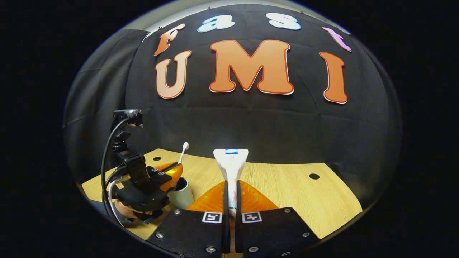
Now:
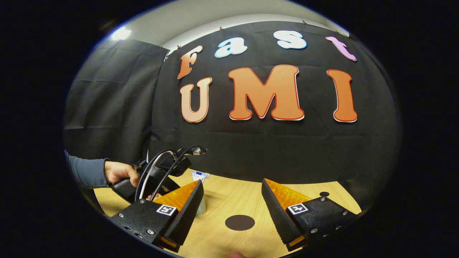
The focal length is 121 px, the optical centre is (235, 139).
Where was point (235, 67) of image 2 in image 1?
[218, 40]
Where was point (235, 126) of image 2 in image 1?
[216, 100]
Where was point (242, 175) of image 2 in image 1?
hidden
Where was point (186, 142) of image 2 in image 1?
[162, 121]
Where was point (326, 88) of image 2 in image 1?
[318, 67]
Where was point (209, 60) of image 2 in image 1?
[190, 35]
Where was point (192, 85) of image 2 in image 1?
[169, 60]
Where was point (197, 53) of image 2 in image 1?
[178, 31]
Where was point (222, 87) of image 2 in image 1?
[203, 60]
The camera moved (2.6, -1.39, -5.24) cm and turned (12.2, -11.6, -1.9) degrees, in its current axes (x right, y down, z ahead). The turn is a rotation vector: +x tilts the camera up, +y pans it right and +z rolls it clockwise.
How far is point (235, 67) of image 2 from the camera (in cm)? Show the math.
Match in image 1: (218, 40)
Lens distortion: too large to triangulate
Depth by eye ≈ 52.6 cm
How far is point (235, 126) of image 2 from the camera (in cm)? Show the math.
Match in image 1: (216, 100)
Lens distortion: too large to triangulate
Depth by eye ≈ 57.4 cm
